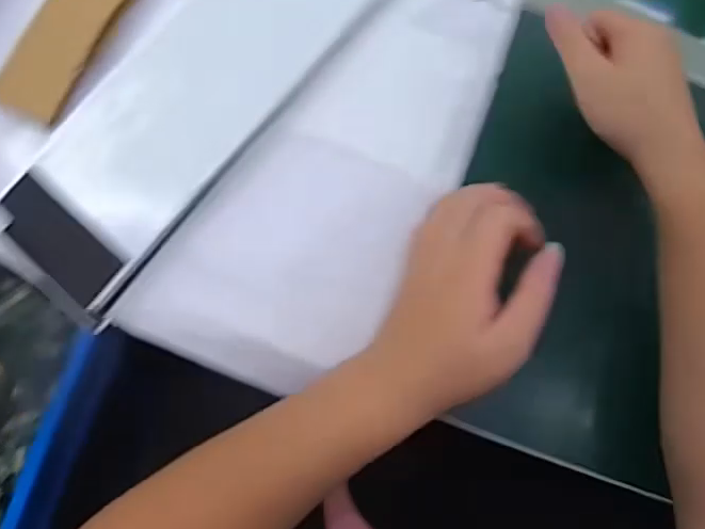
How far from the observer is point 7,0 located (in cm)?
44.4

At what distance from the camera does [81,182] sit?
0.403m

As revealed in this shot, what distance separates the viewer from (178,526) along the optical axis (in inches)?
12.72

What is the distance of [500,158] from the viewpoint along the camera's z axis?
1.445ft

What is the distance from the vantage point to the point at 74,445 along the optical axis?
1.814 feet

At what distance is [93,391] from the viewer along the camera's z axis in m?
0.552

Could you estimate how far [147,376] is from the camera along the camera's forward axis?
64.3 centimetres

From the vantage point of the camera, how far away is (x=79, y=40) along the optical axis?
42.4 cm

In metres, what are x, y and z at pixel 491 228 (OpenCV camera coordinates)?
(0.078, -0.018, 0.360)

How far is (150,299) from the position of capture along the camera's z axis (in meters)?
0.410
